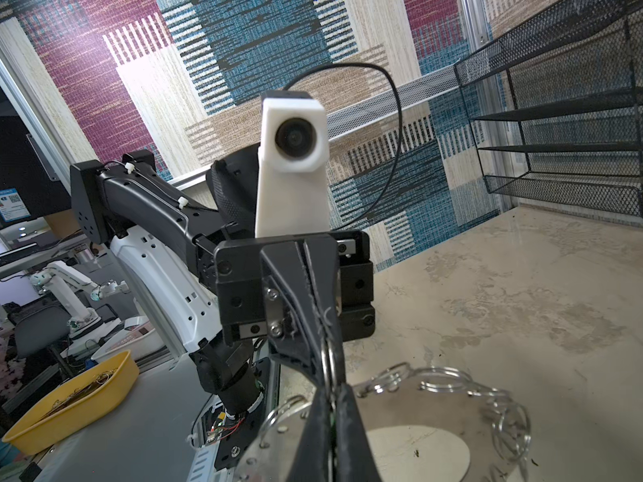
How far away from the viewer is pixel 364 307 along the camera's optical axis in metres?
0.18

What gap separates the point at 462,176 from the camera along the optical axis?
2.495ft

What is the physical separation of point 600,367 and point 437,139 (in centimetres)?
58.4

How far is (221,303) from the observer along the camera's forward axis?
0.548 feet

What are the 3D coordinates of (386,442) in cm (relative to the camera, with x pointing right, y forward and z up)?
(8.1, 33.1, -23.1)

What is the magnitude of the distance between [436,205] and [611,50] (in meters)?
0.43

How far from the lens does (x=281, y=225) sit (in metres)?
0.18

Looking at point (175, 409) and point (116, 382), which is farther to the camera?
point (116, 382)

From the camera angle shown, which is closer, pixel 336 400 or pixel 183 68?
pixel 336 400

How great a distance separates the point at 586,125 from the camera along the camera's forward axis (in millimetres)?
512

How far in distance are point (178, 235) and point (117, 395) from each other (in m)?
0.58

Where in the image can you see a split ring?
(328, 358)

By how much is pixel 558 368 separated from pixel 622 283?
7.40 inches

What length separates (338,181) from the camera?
2.392ft

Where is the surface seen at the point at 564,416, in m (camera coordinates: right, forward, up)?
(0.256, 0.276, -0.173)

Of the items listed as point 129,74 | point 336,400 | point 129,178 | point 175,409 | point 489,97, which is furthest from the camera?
point 489,97

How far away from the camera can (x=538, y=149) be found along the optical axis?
0.58 m

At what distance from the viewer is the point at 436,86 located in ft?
2.14
